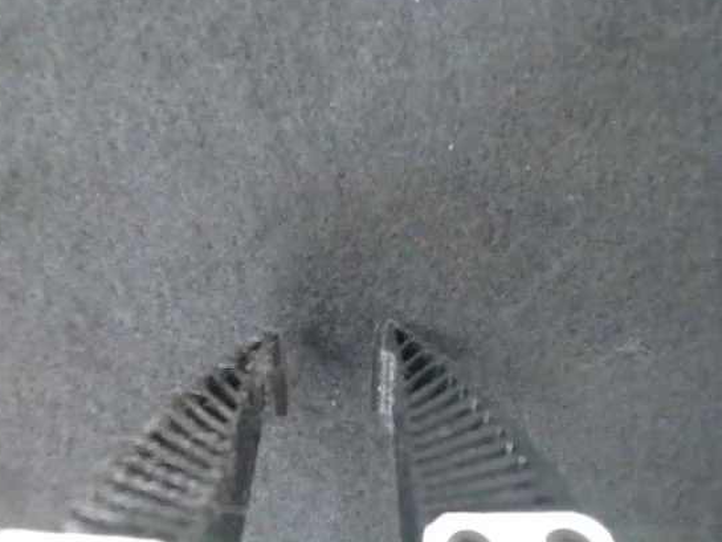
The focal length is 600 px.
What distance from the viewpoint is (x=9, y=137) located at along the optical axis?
0.134 meters

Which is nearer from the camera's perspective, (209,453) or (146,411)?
(209,453)

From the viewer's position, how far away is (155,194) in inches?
5.36

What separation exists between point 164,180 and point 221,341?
1.58 inches

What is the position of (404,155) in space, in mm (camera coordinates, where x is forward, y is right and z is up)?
(134, 10, 26)

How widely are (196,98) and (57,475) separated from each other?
0.101m

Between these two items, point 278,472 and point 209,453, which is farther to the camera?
point 278,472

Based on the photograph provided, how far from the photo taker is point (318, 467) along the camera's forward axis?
0.494 ft

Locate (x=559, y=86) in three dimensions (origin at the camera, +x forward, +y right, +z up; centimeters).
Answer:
(13.1, 4.2, 3.9)

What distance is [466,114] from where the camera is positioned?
13.2cm

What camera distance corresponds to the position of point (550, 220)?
13.7 centimetres

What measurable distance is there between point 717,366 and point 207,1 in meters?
0.141

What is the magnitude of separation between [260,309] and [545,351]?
0.222ft

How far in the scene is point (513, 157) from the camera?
134mm

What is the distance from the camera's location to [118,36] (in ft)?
0.425

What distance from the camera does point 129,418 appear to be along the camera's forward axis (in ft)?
0.487

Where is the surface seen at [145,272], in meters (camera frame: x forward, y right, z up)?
(0.140, -0.051, 0.000)

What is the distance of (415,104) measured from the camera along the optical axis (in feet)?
0.432

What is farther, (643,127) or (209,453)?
(643,127)

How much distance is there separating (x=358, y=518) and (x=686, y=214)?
4.15 inches
